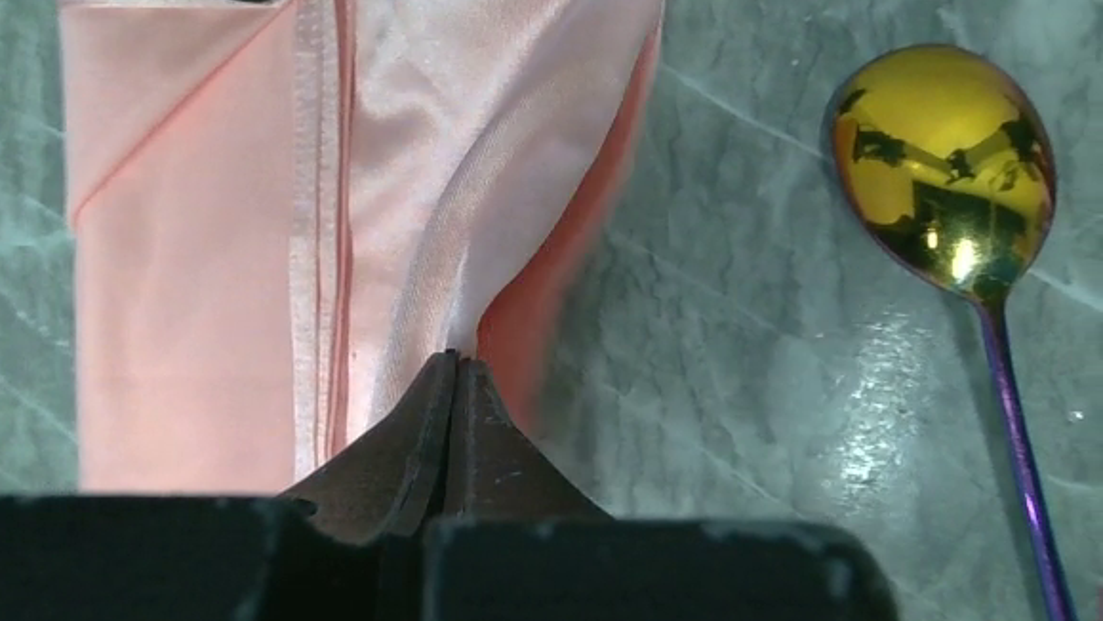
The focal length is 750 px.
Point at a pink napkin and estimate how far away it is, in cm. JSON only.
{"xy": [351, 178], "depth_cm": 19.7}
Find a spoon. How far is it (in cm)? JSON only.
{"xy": [940, 141], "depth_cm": 15.4}
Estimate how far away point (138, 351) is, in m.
0.21
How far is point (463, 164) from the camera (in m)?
0.19
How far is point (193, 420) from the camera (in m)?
0.22
